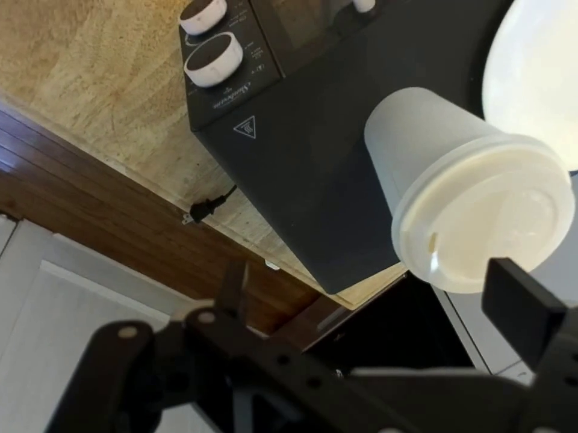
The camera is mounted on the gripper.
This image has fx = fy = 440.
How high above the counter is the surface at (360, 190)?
It's 202 mm up.
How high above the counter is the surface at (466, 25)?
Its height is 206 mm.
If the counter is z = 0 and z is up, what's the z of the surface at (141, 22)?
It's 0 mm up.
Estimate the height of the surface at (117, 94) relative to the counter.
It's 0 mm up.
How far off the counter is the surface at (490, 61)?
Its height is 215 mm.
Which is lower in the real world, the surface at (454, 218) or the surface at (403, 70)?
It's the surface at (403, 70).
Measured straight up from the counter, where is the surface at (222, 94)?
Its height is 179 mm.
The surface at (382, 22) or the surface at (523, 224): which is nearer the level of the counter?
The surface at (382, 22) is lower.
